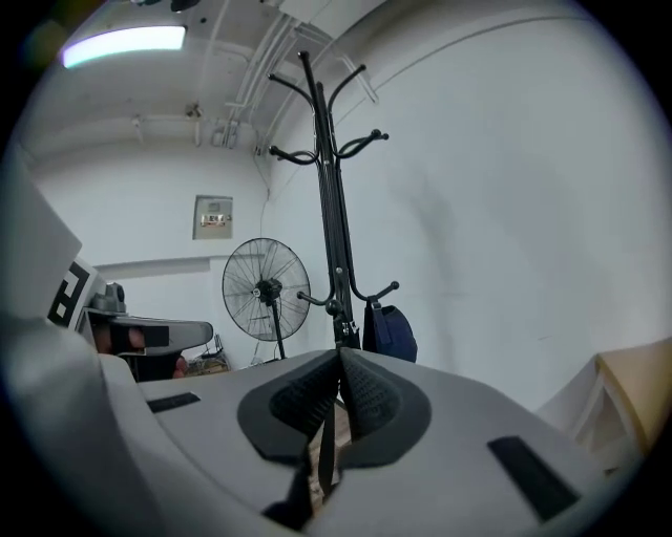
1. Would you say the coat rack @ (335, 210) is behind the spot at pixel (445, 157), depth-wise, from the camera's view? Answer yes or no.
No.
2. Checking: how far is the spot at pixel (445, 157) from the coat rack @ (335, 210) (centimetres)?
59.5 centimeters.
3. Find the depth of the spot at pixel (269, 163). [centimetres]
238.6 centimeters.
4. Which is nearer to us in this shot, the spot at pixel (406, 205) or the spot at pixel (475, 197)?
The spot at pixel (475, 197).
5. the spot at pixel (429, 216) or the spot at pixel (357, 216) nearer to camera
The spot at pixel (429, 216).
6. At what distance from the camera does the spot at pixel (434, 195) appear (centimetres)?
56.4 centimeters.
